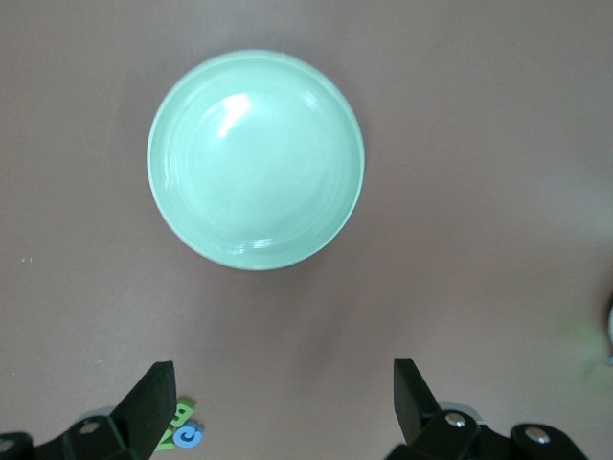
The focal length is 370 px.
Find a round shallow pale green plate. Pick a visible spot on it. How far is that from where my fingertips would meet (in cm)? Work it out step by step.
Where the fingertips would meet: at (284, 366), depth ≈ 16.4 cm
Round shallow pale green plate: at (256, 148), depth ≈ 35.7 cm
Forward = object depth - fingertip depth = 35.7 - 16.4 = 19.3 cm
Right of the fingertips ≈ -4.0 cm
Down from the fingertips ≈ -14.0 cm
Straight-line distance = √(forward² + right² + down²) = √(19.3² + (-4.0)² + (-14.0)²) = 24.2 cm
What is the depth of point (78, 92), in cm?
32.6
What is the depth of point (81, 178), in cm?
34.7
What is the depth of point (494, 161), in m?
0.397
